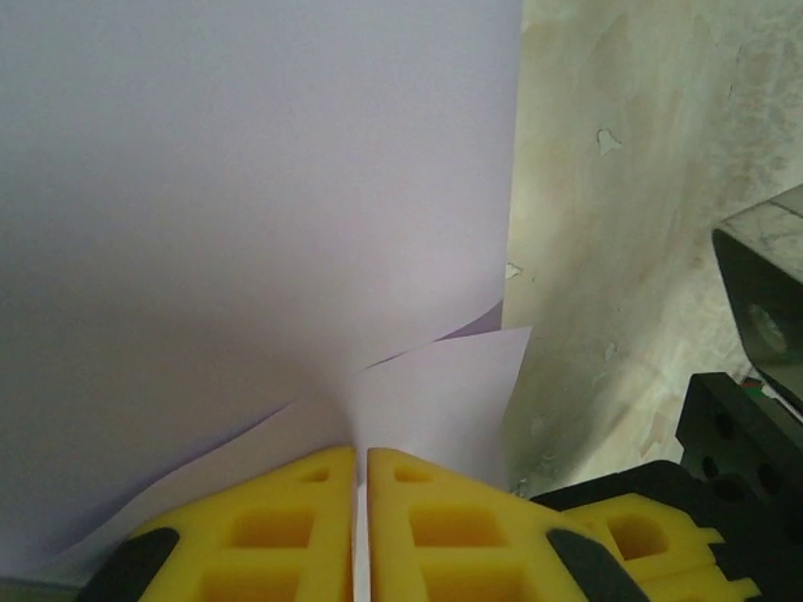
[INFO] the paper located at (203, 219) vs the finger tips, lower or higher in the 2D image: higher
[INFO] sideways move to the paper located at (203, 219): left 2.0 cm
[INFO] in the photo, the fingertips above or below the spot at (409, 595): above
